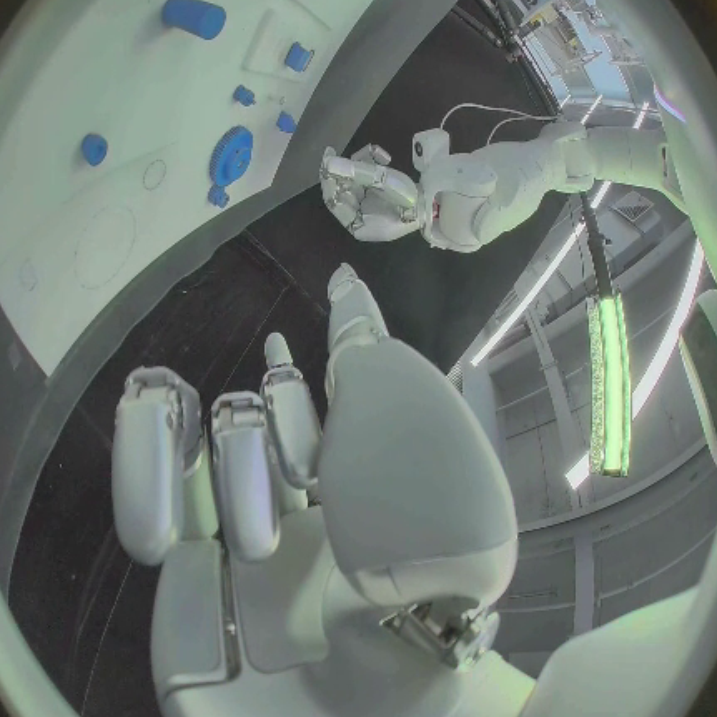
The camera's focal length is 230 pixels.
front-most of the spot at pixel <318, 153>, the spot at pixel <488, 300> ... the spot at pixel <318, 153>
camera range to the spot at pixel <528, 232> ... 1.03 m
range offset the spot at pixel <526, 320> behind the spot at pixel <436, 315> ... 1.17 m
